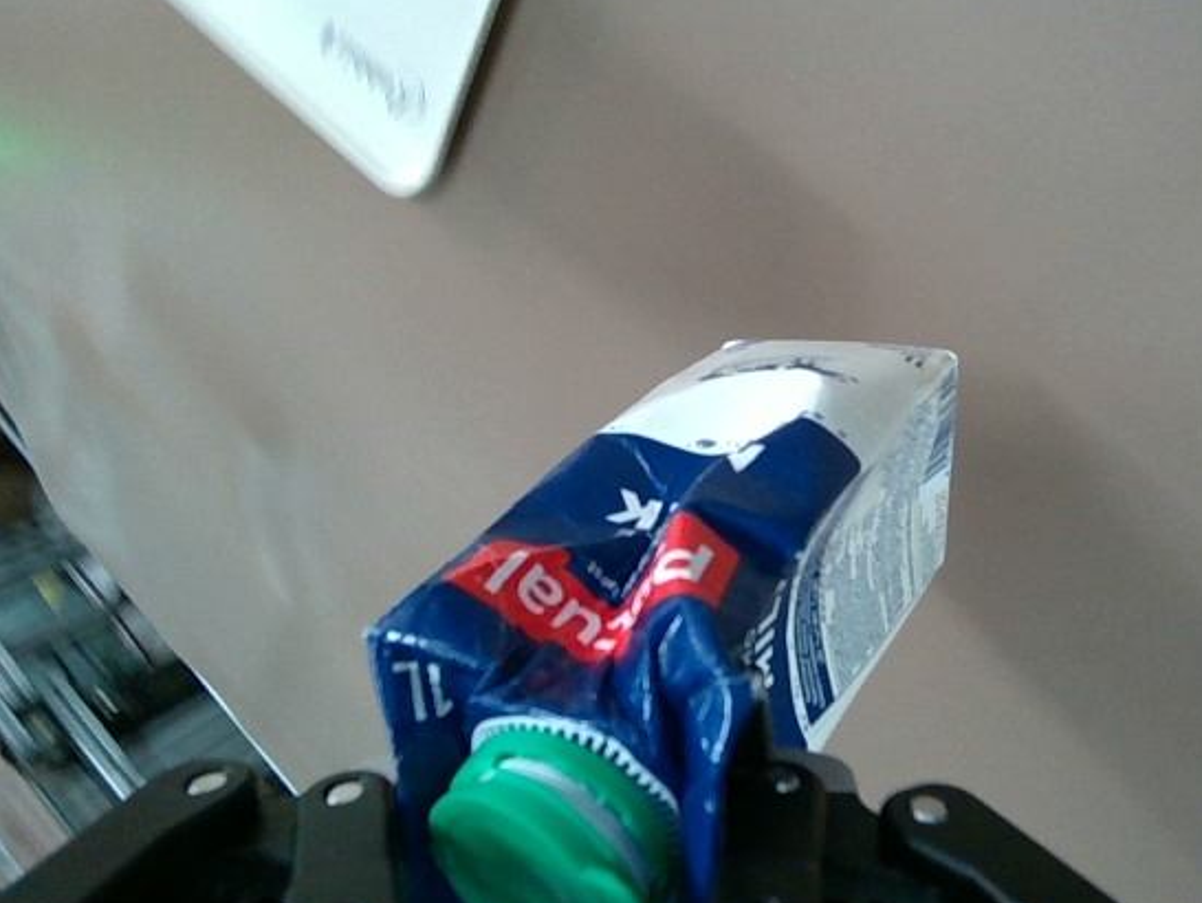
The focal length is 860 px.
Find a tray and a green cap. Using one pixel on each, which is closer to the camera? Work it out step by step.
Tray: at (307, 7), depth ≈ 48.9 cm
Green cap: at (549, 833), depth ≈ 10.5 cm
Depths: 10.5 < 48.9
Answer: green cap
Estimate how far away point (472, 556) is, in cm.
14.2
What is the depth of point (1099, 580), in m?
0.364
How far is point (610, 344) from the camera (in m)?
0.456
